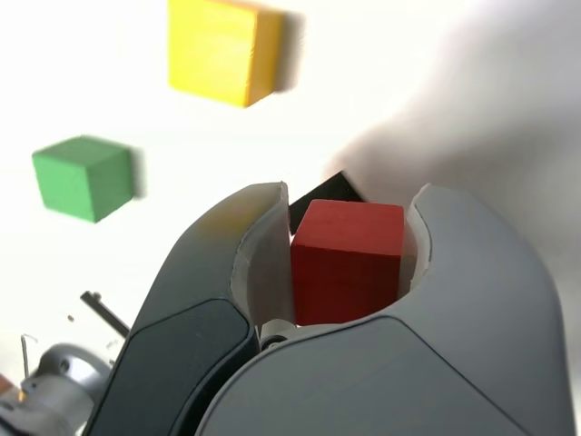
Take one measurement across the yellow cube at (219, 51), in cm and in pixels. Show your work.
Physical size ≈ 5.2 cm
Edges: (169, 45), (277, 58)
Size in pixels = sqrt((277 - 169)^2 + (58 - 45)^2) = 109 px
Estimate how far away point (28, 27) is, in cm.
21.8
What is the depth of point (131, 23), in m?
0.198
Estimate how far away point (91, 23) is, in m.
0.205
